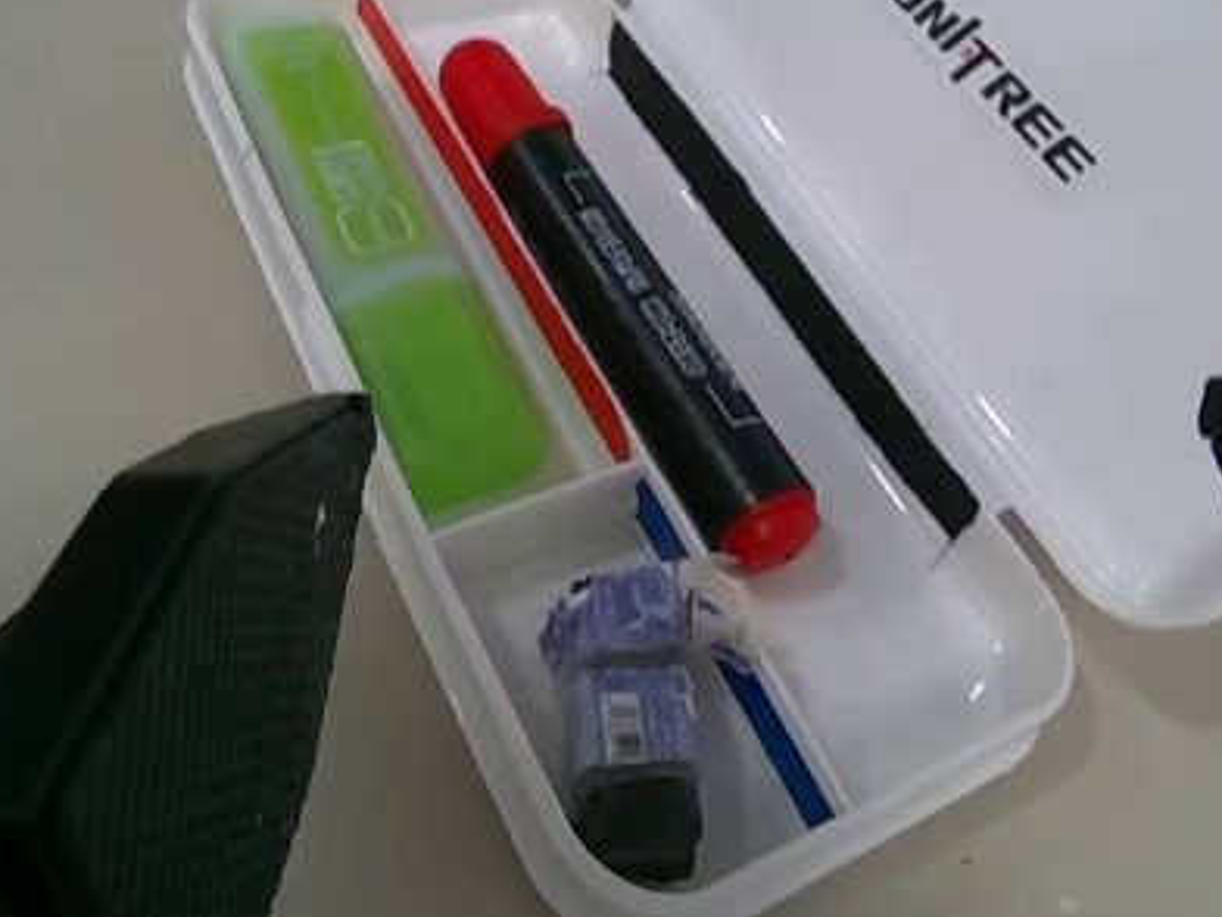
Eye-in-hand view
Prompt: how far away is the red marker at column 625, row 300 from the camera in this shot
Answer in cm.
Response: About 22 centimetres.

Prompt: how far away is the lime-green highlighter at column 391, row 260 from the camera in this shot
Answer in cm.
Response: About 22 centimetres.

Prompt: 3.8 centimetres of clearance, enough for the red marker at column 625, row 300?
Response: Yes

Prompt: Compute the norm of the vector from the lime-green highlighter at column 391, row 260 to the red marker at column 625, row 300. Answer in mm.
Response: Straight line: 42 millimetres.

